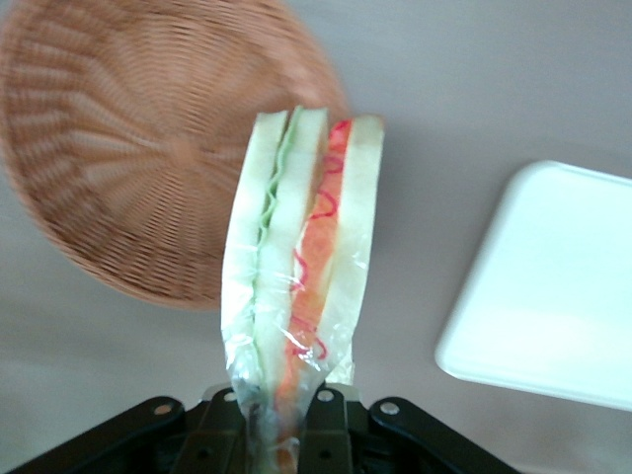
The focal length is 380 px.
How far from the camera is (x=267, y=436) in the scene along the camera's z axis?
0.366ft

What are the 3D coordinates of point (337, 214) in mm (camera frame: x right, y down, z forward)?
(6, -9, 126)

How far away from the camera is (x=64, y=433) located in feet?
1.769

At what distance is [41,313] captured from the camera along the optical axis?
0.451m

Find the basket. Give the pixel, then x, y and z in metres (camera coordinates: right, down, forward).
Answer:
(118, 149), at (-0.185, -0.086, 0.353)

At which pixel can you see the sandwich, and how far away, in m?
(296,257), 0.122 m

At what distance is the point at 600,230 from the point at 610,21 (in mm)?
188

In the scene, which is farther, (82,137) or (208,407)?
(82,137)

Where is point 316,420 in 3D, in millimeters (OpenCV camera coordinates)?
(-1, 48, 103)

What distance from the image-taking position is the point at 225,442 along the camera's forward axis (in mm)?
89

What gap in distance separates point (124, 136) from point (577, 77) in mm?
401

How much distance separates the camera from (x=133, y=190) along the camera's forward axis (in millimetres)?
369

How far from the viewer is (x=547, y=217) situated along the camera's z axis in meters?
0.378

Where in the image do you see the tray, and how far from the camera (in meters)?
(552,286), 0.411 meters

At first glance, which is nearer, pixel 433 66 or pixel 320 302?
pixel 320 302

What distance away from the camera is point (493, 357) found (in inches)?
17.90

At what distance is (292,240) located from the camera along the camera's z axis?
0.124m

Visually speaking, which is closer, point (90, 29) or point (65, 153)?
point (90, 29)

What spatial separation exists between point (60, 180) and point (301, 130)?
1.033 feet
